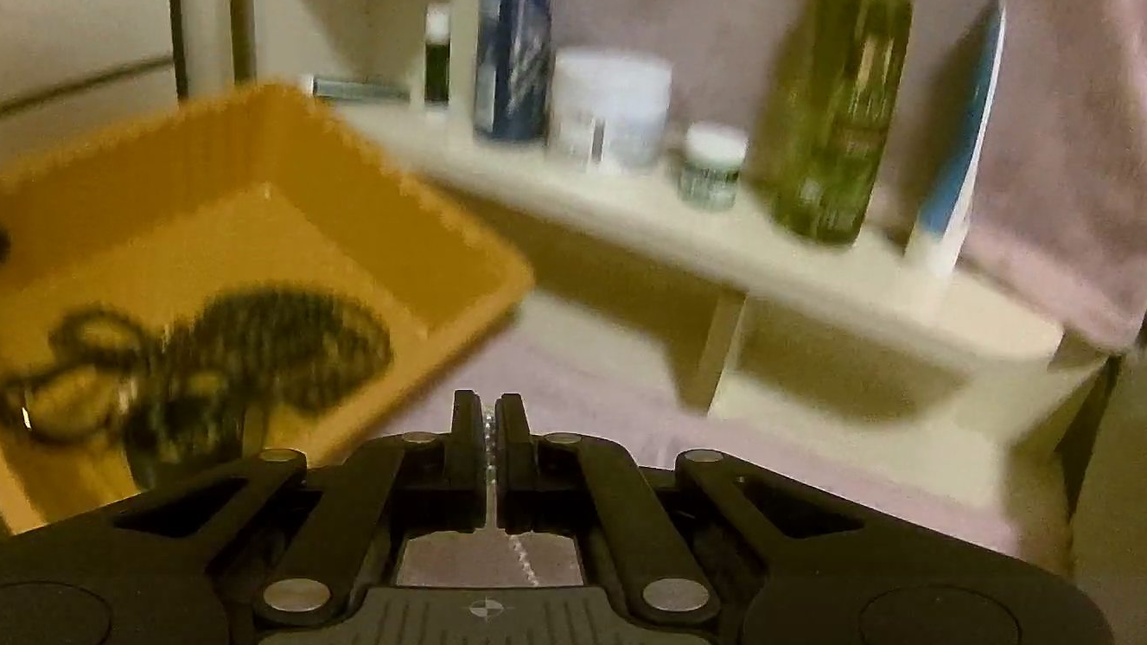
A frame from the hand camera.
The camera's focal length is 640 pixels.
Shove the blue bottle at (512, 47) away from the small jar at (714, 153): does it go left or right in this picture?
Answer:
left
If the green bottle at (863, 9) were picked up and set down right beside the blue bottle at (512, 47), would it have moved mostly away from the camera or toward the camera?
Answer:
away from the camera
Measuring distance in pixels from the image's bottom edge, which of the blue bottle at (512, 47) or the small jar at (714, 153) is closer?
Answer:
the small jar
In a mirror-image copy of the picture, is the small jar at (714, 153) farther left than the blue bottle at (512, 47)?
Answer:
yes
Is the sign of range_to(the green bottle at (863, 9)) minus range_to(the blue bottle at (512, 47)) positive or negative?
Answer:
negative
